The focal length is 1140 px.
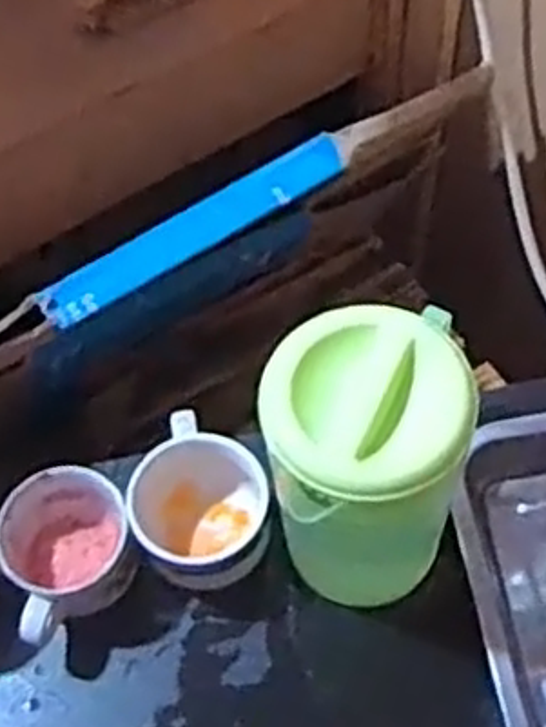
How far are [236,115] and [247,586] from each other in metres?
0.452

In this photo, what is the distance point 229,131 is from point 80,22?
261 millimetres

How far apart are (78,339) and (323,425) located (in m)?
0.328

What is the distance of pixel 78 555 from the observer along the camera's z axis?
0.746 m

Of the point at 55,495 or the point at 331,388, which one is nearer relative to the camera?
the point at 331,388

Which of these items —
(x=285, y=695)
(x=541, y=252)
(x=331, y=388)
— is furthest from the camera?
(x=541, y=252)

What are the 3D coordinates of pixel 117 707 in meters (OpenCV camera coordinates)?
(-0.099, 0.219, 0.715)

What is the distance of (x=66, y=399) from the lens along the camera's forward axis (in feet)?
3.037

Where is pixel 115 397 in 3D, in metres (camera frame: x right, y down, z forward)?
(-0.135, 0.031, 0.985)

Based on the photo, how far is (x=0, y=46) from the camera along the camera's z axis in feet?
2.497

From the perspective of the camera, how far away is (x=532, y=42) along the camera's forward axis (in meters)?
0.881

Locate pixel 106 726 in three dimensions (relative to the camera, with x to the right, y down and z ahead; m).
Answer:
(-0.105, 0.229, 0.712)

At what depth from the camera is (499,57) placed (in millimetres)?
906

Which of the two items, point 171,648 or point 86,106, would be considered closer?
point 171,648

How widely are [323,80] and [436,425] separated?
55.5cm

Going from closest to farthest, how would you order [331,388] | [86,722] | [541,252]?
1. [331,388]
2. [86,722]
3. [541,252]

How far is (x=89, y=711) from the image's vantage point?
715mm

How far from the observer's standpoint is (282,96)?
1.032 metres

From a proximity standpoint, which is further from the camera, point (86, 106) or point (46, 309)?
point (86, 106)

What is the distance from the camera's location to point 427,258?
1138 millimetres

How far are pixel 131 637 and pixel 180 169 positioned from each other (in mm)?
472

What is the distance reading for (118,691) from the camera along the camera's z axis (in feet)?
2.357
